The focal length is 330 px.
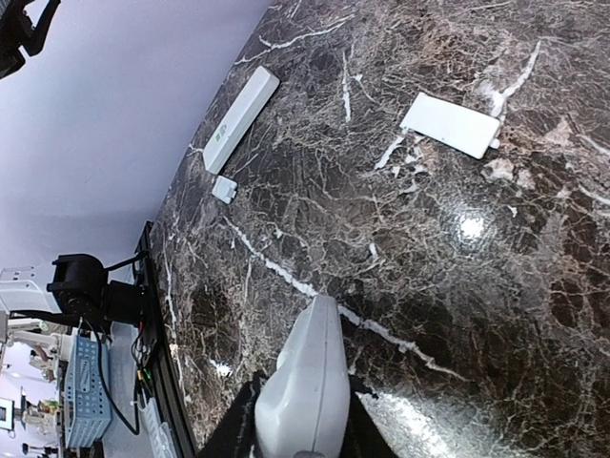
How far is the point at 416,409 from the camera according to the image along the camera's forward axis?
13.2 centimetres

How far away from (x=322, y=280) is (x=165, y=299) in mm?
296

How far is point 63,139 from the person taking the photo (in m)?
0.463

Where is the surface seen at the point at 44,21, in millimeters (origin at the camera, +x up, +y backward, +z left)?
(183, -187, 221)

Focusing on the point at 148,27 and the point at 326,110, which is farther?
the point at 148,27

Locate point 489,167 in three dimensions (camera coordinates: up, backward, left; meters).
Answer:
(0.030, -0.139, -0.095)

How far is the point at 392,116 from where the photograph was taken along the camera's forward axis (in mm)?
198

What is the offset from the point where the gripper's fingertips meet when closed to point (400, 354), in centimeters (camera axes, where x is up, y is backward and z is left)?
(-1.0, -5.6, -5.2)

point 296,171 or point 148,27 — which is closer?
point 296,171

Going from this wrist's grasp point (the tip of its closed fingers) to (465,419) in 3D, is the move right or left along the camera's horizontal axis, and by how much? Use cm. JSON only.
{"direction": "right", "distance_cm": 7.4}

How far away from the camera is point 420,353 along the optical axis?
0.141 metres

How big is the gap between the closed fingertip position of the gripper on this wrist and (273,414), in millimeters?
24

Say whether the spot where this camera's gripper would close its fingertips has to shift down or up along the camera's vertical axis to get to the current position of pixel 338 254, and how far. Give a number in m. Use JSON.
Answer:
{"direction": "up", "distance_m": 0.037}

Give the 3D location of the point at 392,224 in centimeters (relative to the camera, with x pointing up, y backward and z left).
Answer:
(0.3, -17.7, -5.4)

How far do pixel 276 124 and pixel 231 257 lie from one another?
0.451 feet

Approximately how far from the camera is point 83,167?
504mm

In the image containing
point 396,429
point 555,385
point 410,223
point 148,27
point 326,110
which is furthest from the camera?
point 148,27

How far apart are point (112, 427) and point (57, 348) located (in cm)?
76.7

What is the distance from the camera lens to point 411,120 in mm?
181

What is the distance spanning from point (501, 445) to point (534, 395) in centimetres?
2.5

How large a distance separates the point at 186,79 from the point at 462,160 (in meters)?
0.498

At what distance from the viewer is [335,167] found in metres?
0.227

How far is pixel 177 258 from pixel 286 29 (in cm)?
33.9

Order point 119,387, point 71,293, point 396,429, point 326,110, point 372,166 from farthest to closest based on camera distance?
point 119,387 → point 71,293 → point 326,110 → point 372,166 → point 396,429

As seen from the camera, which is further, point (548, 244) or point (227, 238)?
point (227, 238)

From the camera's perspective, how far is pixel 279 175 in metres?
0.280

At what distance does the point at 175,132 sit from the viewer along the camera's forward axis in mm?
541
